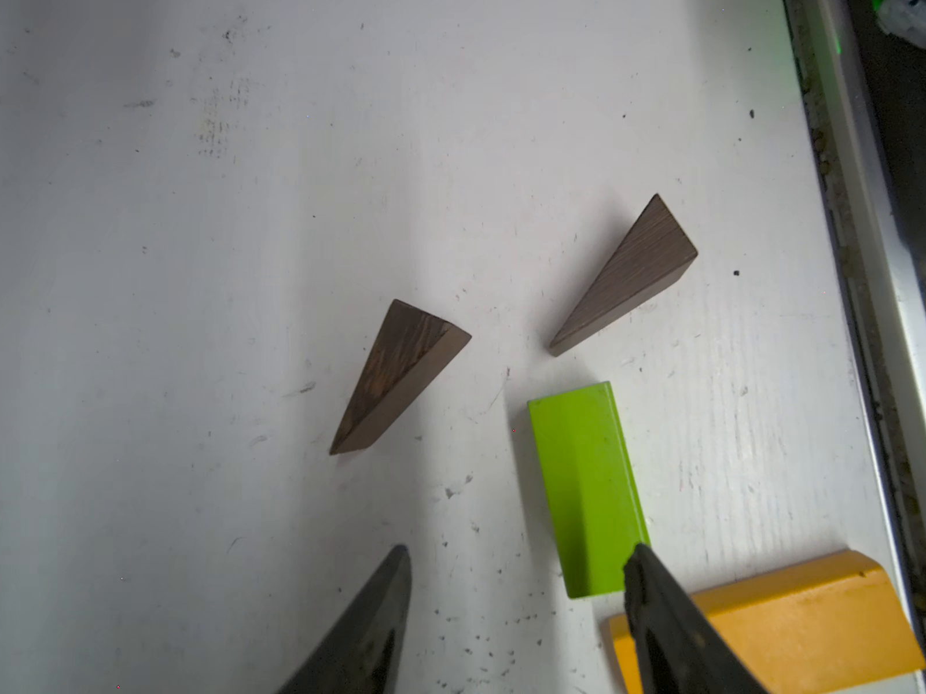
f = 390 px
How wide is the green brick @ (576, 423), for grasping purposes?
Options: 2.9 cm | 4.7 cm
2.9 cm
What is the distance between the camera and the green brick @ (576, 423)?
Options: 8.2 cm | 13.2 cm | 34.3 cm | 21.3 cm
13.2 cm
